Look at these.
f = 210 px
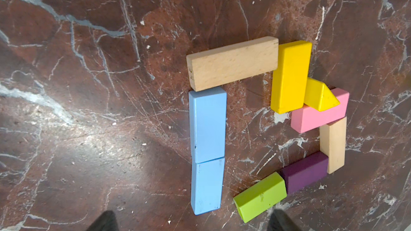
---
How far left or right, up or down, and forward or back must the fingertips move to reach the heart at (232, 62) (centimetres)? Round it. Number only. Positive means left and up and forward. [-3, 4, 10]
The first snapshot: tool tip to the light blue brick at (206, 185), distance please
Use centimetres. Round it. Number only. 11
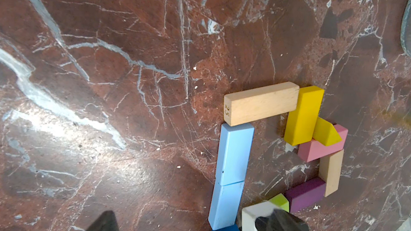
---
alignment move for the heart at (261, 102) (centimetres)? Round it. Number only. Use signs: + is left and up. [-6, 0]
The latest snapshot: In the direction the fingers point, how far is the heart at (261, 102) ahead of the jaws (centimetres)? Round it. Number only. 11
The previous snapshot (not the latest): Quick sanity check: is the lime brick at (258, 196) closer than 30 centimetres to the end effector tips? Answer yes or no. yes
